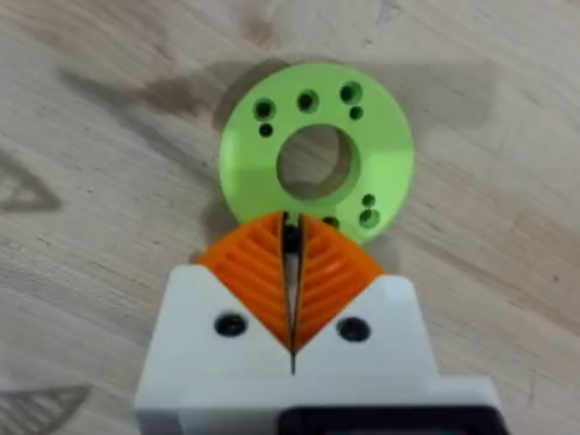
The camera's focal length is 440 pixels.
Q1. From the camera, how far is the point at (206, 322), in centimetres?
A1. 14.0

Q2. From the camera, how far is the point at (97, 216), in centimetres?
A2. 21.4

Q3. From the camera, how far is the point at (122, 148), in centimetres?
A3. 20.8

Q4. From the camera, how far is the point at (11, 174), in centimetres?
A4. 20.6

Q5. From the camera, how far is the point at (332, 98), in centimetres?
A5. 19.4

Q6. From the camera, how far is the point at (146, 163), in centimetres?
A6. 21.1

